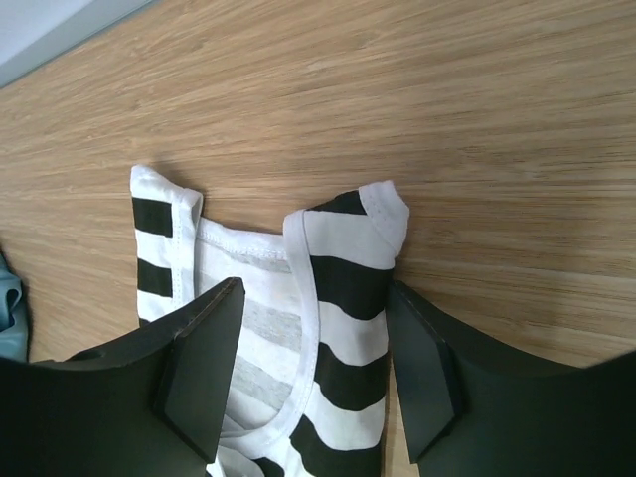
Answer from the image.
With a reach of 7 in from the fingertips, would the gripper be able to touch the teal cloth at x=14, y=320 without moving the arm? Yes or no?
no
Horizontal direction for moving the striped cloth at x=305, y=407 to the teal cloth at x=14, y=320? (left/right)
left
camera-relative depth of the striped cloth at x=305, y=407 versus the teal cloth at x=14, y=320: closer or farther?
closer
